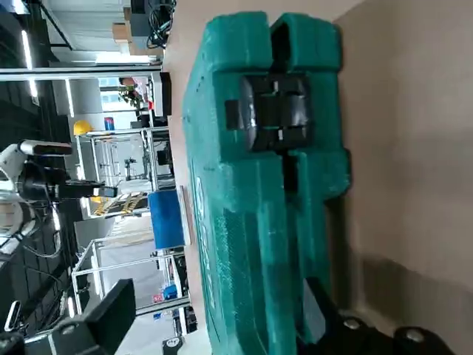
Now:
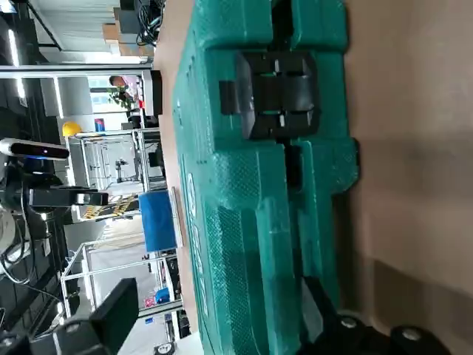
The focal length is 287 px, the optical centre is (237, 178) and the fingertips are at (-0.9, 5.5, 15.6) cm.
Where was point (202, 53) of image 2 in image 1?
[210, 75]
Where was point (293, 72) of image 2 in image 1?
[290, 91]
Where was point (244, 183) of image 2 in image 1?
[247, 190]
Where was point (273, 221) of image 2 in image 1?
[271, 223]
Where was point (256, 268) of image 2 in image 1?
[257, 264]
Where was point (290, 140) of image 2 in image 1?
[287, 150]
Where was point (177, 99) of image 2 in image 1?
[187, 108]
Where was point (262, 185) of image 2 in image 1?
[262, 191]
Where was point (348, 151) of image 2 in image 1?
[340, 160]
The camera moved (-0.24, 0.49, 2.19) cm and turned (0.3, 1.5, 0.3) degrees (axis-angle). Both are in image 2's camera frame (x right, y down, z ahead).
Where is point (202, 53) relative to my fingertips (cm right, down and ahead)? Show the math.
Same point in image 1: (210, 75)
Lens distortion: small
With the camera's turn undone = (210, 75) rotated by (-0.3, -1.5, -0.3) degrees = (202, 77)
Parallax in y = 77 − 53 = 24 px
Pixels from centre = 77 − 178 = -101 px
Depth = (focal length × move down − pixels from centre × move ahead) / parallax = (287 × 0.49 − (-101) × 2.19) / 24 = (140.63 − (-221.19)) / 24 = 361.82 / 24 = 15.1 cm
Right of the camera = (x − centre x) × depth / focal length = (202 − 237) × 15.1 / 287 = -1.8 cm
Down from the camera = (y − centre y) × depth / focal length = (53 − 178) × 15.1 / 287 = -6.6 cm
From the fingertips = (right, down, depth) − fingertips = (-1.8, -6.6, 15.1) − (-0.9, 5.5, 15.6) = (-0.9, -12.1, -0.5) cm
Between the fingers? no
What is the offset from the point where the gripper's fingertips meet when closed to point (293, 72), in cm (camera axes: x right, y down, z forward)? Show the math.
Same point in image 1: (290, 91)
Lens distortion: small
With the camera's turn undone = (290, 91) rotated by (-0.3, -1.5, -0.3) degrees = (282, 93)
Parallax in y = 93 − 72 = 21 px
Pixels from centre = 93 − 178 = -85 px
Depth = (focal length × move down − pixels from centre × move ahead) / parallax = (287 × 0.49 − (-85) × 2.19) / 21 = (140.63 − (-186.15)) / 21 = 326.78 / 21 = 15.6 cm
Right of the camera = (x − centre x) × depth / focal length = (293 − 237) × 15.6 / 287 = 3.0 cm
Down from the camera = (y − centre y) × depth / focal length = (72 − 178) × 15.6 / 287 = -5.8 cm
From the fingertips = (right, down, depth) − fingertips = (3.0, -5.8, 15.6) − (-0.9, 5.5, 15.6) = (3.9, -11.3, 0.0) cm
Between the fingers? no
